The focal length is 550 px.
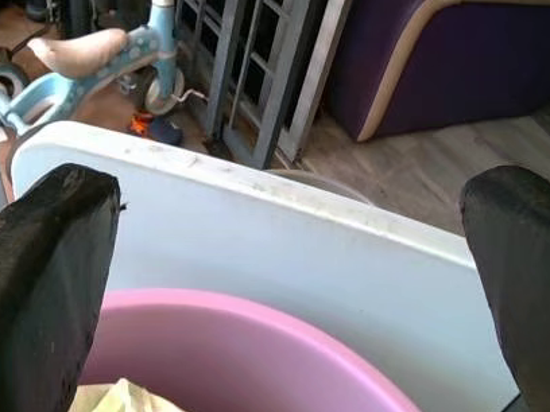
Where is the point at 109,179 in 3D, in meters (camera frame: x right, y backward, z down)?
(-0.029, -0.093, -0.005)

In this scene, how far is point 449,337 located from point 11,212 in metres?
0.331

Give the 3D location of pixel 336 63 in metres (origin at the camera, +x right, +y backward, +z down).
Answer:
(0.165, -1.444, -0.384)

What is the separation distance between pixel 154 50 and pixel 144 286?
980mm

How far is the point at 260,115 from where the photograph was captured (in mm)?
1261

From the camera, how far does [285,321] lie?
0.334m

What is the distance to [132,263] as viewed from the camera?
0.371 meters

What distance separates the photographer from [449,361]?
369 millimetres

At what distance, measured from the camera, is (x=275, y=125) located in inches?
46.25

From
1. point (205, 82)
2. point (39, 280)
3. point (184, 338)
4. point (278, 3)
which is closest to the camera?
point (39, 280)

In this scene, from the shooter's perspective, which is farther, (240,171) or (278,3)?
(278,3)

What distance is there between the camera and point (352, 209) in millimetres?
345

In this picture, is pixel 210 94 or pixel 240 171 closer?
pixel 240 171

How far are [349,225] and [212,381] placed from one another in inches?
5.03

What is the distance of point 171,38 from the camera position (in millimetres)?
1253

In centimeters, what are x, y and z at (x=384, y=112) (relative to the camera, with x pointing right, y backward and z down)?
(28.8, -142.9, -24.8)

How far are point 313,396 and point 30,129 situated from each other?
0.908 metres

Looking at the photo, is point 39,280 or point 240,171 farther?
point 240,171

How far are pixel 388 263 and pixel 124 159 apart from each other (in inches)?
6.90

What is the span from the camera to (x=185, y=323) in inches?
12.84

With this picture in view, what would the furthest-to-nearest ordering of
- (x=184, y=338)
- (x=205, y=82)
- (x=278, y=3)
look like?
(x=205, y=82) > (x=278, y=3) > (x=184, y=338)

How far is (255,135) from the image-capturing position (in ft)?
4.363

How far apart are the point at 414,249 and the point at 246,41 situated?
991mm
